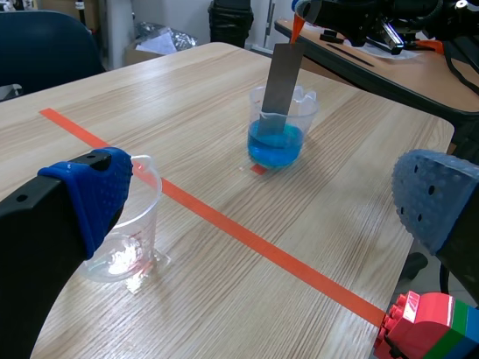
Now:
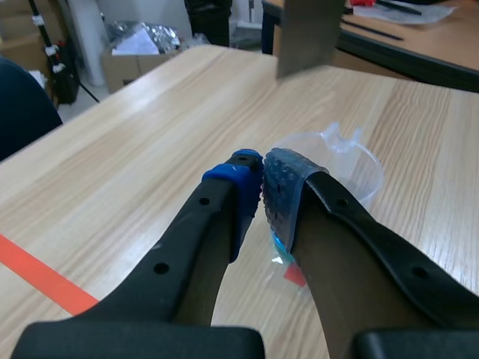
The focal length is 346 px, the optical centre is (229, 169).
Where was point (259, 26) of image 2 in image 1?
[270, 51]
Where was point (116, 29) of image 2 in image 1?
[143, 28]
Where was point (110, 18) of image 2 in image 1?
[140, 19]
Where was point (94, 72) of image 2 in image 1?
[115, 61]
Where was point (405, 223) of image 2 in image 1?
[334, 160]
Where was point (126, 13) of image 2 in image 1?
[155, 17]
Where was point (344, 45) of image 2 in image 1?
[330, 63]
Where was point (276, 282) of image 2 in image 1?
[244, 170]
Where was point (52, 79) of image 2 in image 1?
hidden
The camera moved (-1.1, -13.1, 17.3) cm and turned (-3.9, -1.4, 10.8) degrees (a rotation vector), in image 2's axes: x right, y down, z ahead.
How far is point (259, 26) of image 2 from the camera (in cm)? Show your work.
In image 1: (270, 51)
Lens distortion: small
Corrected for the turn = (270, 51) rotated by (3.9, 1.4, -10.8) degrees = (254, 17)
Disparity in y = 17 - 26 = -9 px, too small to triangulate
Estimated depth ≈ 248.4 cm
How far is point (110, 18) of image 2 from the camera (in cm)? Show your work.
In image 1: (140, 19)
Lens distortion: small
Corrected for the turn = (140, 19) rotated by (3.9, 1.4, -10.8) degrees = (117, 11)
Disparity in x = 117 - 110 = 7 px, too small to triangulate
Estimated depth ≈ 232.1 cm
